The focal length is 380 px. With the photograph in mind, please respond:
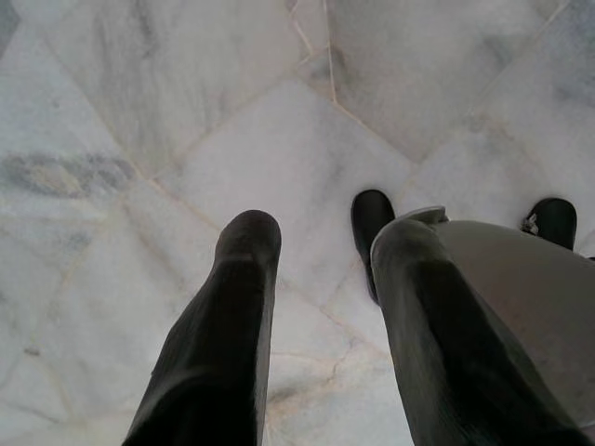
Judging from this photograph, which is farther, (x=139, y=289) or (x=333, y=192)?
(x=139, y=289)

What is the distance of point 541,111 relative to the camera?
22.76 inches

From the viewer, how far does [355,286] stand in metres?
0.64

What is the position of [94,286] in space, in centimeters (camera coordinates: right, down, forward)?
(-38.4, 11.6, 70.6)

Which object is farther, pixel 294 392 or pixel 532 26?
pixel 294 392

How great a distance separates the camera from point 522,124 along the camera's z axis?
0.58 meters

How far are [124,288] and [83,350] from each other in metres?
0.16

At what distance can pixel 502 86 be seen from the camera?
580mm

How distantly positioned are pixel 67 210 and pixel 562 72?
857mm

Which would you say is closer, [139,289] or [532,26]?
[532,26]

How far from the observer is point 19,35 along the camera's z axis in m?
0.66

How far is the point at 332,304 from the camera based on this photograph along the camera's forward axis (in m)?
0.65

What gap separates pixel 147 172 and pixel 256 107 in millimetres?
222

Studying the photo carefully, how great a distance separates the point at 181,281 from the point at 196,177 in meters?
0.19

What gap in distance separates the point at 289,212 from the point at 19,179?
1.671 feet

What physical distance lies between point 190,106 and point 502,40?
1.654ft

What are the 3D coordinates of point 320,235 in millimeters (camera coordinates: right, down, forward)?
(34, 19, 638)

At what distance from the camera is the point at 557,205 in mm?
581

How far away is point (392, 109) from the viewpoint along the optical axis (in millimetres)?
600

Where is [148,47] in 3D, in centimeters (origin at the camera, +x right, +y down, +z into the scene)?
(-25.6, -29.8, 63.6)

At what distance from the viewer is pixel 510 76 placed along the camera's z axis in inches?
22.73
